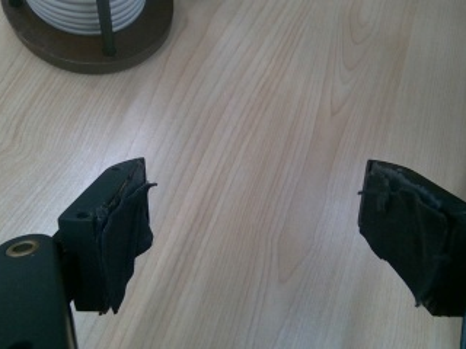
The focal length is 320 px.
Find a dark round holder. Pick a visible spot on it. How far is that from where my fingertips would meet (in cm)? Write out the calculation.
Where the fingertips would meet: at (251, 192), depth ≈ 11.2 cm
Dark round holder: at (72, 51), depth ≈ 19.3 cm
Ahead = object depth − fingertip depth = 19.3 − 11.2 = 8.1 cm
Right of the fingertips ≈ -10.3 cm
Down from the fingertips ≈ -8.2 cm
Straight-line distance = √(ahead² + right² + down²) = √(8.1² + (-10.3)² + (-8.2)²) = 15.5 cm
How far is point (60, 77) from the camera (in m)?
0.20
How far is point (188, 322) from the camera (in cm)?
17.0
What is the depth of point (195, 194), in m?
0.19
